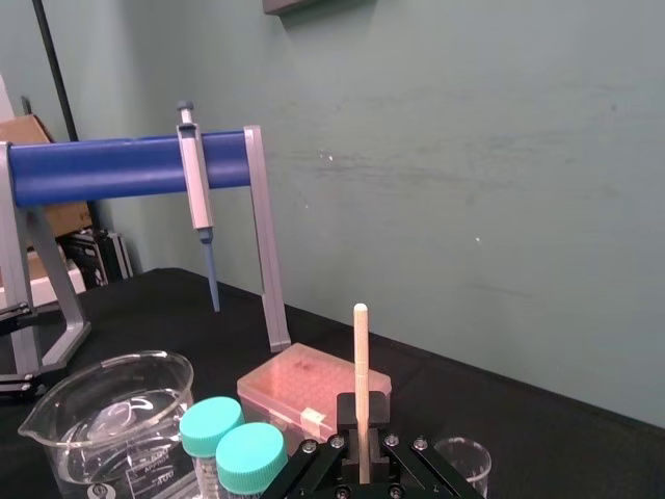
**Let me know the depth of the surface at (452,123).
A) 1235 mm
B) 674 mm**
B)

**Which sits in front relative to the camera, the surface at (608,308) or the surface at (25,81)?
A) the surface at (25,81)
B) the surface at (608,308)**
B)

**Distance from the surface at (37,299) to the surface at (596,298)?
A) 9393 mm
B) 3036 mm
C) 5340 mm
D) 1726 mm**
D)

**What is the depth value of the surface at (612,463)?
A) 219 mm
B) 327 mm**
B)

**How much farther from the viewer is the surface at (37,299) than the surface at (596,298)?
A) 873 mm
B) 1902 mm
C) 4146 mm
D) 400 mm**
A)

